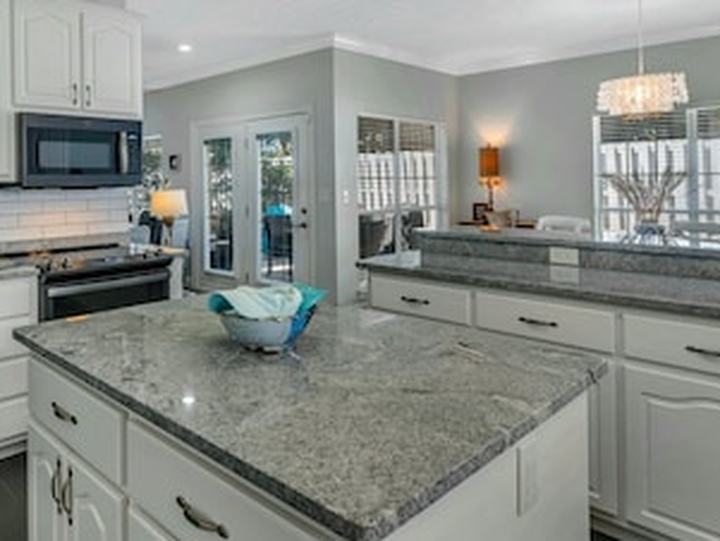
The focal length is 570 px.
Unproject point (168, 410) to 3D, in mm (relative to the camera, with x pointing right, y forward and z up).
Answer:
(-364, 1040, -254)

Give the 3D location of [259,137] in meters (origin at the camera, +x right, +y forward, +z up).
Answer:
(-1.09, 5.72, 1.39)

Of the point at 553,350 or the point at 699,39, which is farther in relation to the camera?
the point at 699,39

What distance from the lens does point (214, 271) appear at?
6349 millimetres

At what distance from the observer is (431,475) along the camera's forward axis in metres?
0.92

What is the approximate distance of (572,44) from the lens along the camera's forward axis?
5.86 metres

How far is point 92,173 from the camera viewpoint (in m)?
2.94

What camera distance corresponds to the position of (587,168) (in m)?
6.19

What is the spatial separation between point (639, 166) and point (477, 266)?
388cm

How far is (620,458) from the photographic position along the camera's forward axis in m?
2.34

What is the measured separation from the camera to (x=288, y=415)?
1.08 meters

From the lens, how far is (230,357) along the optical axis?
54.4 inches

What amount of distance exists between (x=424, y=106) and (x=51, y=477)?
5.63m

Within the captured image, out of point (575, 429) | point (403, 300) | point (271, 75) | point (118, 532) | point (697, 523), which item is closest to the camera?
point (118, 532)

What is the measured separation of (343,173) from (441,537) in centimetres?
450

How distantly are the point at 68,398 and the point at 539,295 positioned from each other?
1.78 m

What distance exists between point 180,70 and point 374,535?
627cm

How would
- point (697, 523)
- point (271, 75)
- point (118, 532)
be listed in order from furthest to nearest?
point (271, 75)
point (697, 523)
point (118, 532)

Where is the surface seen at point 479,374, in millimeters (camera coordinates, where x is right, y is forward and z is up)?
(234, 1380, -215)

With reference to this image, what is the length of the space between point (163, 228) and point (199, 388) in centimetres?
553

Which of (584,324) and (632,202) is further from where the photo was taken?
(632,202)

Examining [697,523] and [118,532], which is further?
[697,523]

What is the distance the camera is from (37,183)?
268 cm
